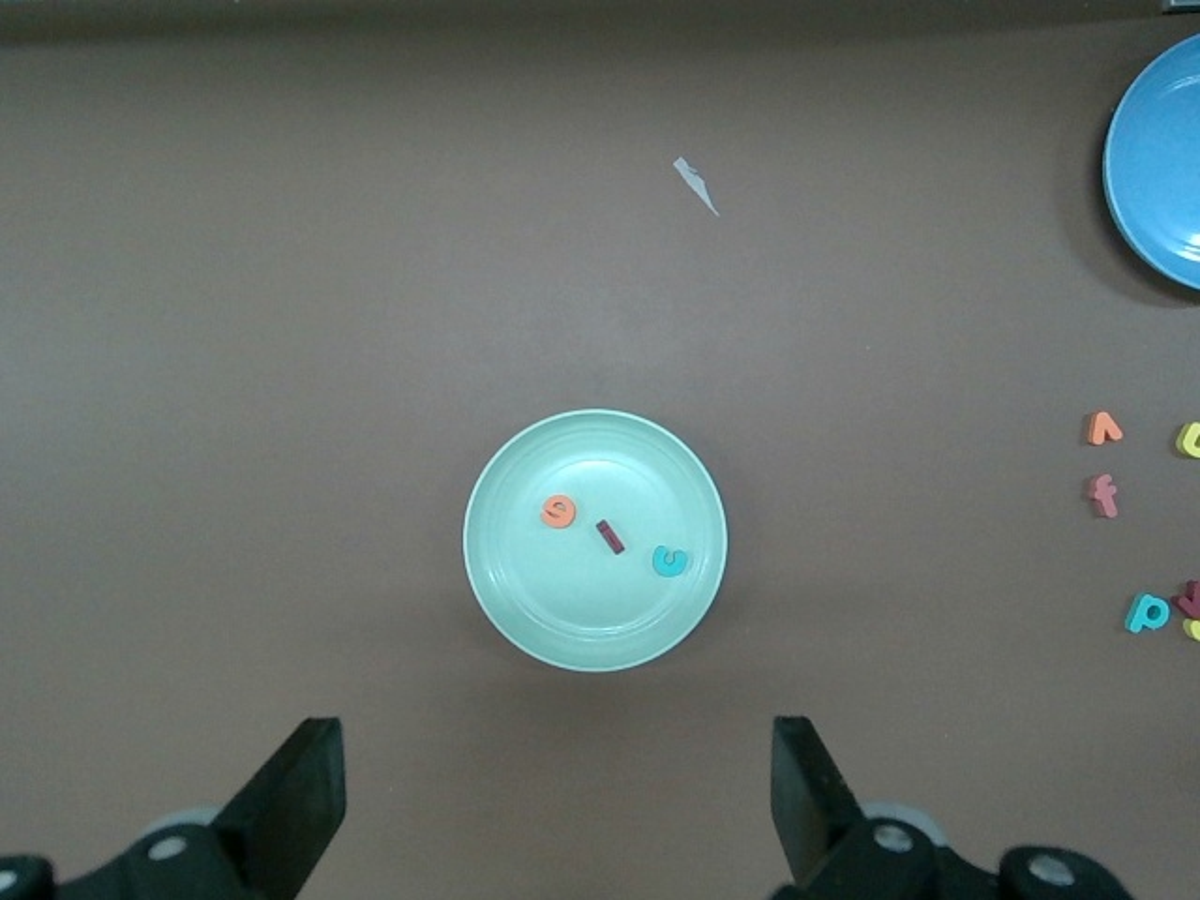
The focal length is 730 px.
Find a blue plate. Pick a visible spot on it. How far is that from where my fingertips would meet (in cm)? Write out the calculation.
Where the fingertips would meet: at (560, 733), depth ≈ 16.4 cm
Blue plate: at (585, 608), depth ≈ 56.6 cm
Forward = object depth - fingertip depth = 56.6 - 16.4 = 40.2 cm
Right of the fingertips ≈ -0.5 cm
Down from the fingertips ≈ 5.5 cm
Distance = sqrt(forward^2 + right^2 + down^2) = sqrt(40.2^2 + (-0.5)^2 + 5.5^2) = 40.6 cm
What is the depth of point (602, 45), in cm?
56.3
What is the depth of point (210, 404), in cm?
57.6
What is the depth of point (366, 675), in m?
0.577
